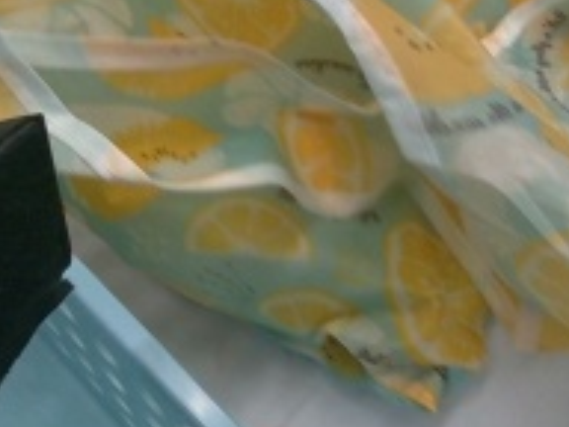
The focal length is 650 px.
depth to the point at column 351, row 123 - 0.178 meters
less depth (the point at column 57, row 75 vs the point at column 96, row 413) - the point at column 57, row 75
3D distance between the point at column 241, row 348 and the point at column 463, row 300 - 0.074 meters
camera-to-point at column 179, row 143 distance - 0.178 meters
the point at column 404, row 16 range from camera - 0.157 meters
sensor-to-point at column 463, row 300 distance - 0.196 meters
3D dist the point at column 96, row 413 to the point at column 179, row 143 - 0.087 meters
